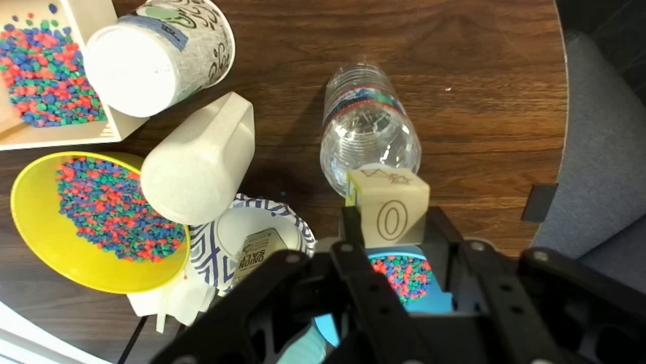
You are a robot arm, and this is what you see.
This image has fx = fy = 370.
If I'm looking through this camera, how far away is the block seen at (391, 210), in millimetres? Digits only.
158
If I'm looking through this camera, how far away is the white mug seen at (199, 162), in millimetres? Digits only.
294
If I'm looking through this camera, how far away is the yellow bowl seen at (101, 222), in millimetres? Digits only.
427
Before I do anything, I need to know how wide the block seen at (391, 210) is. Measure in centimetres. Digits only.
3.0
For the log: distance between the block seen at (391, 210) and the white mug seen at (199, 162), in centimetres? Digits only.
18.9
